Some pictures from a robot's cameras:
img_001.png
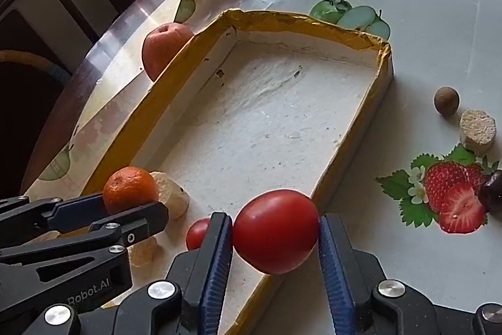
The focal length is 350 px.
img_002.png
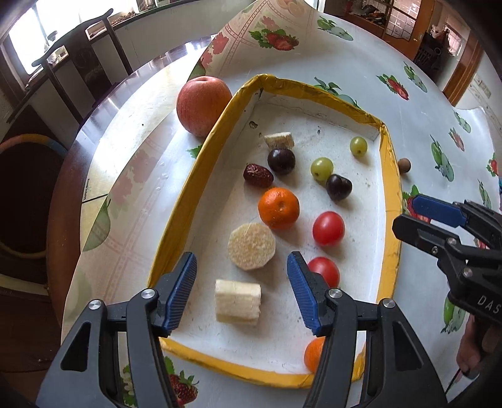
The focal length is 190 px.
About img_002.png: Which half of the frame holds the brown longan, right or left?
right
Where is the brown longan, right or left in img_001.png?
right
